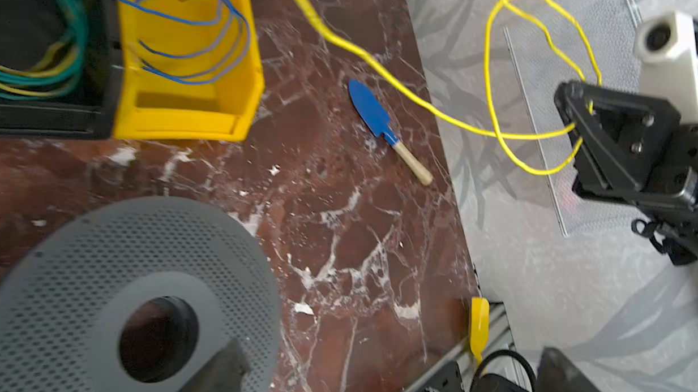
Q1. How far do I need to slide sideways to line up with the yellow bin near column 158, row 97? Reply in plain English.
A1. 228 millimetres left to line up with the yellow bin near column 158, row 97.

Q2. What distance is the yellow bin near column 158, row 97 from the camera at? Reply in plain English.
A2. Roughly 385 millimetres from the viewpoint.

